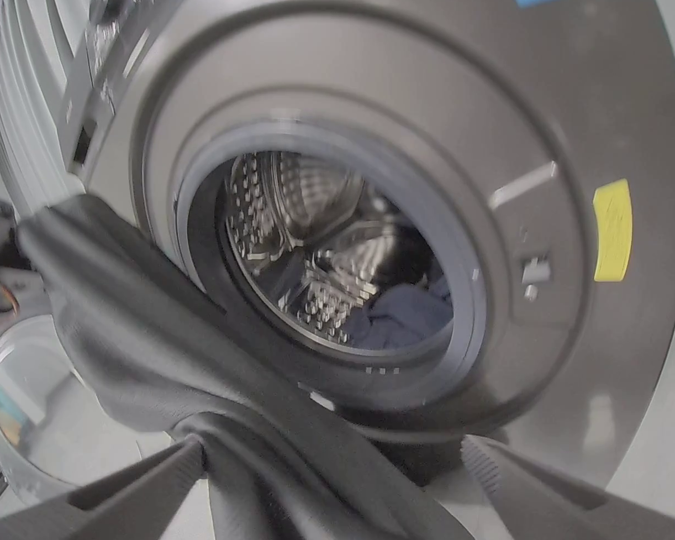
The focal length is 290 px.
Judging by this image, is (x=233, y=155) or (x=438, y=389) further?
(x=438, y=389)

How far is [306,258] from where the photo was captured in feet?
2.102

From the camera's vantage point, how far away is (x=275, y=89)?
0.554 feet

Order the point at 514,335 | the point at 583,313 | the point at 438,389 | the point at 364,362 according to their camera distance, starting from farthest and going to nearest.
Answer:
the point at 364,362 → the point at 438,389 → the point at 514,335 → the point at 583,313

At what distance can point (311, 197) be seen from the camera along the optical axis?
0.556 metres

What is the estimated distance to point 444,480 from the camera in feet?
1.170

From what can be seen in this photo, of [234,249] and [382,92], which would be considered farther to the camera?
[234,249]

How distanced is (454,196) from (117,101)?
1.022 feet

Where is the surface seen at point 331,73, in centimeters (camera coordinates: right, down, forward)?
(-0.3, -11.4, 14.9)

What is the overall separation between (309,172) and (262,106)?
0.357 metres

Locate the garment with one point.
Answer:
[298, 533]

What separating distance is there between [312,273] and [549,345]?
1.699ft

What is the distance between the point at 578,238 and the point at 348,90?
0.507 ft

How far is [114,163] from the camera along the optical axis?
27.5 cm

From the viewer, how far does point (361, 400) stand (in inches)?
13.10

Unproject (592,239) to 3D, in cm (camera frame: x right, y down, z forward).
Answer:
(14.3, -2.0, 13.0)

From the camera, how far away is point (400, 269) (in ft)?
1.993

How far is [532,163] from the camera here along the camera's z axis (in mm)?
130
